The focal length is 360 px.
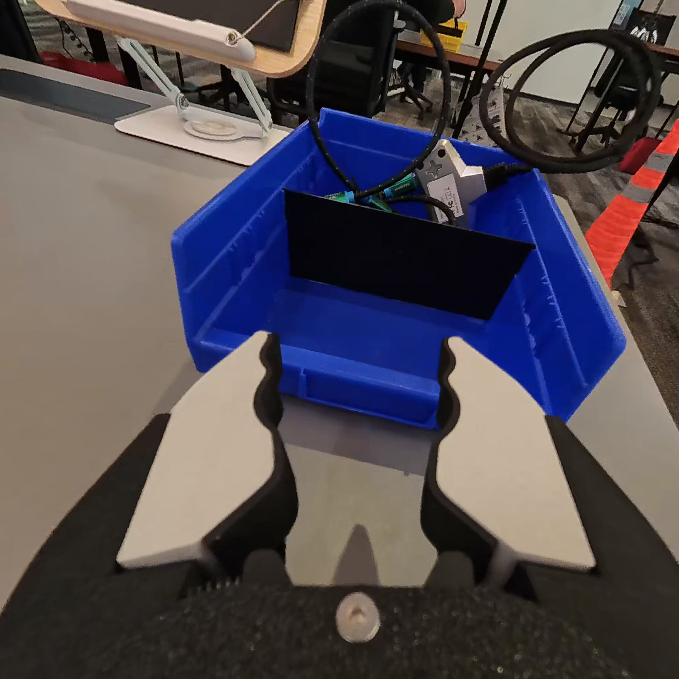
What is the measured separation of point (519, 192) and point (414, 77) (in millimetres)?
4465

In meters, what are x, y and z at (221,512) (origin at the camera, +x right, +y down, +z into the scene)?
(-0.021, 0.032, 0.065)

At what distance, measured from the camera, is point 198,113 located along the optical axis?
619mm

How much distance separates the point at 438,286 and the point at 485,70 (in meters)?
2.094

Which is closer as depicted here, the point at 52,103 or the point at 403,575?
the point at 403,575

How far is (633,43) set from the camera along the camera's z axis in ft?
0.948

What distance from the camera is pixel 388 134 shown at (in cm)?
37.4

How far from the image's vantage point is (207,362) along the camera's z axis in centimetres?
20.6

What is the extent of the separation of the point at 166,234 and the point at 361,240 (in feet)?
0.640

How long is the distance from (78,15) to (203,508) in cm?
59.5

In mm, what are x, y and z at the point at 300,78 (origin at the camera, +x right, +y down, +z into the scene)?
(-158, -1129, 1701)

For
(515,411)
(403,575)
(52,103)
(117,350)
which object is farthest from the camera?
(52,103)

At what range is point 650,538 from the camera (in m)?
0.057

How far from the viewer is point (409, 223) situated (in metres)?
0.278

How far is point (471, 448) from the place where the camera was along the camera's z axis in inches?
3.03

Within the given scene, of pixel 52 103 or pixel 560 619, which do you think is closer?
pixel 560 619

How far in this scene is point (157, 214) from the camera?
15.45 inches
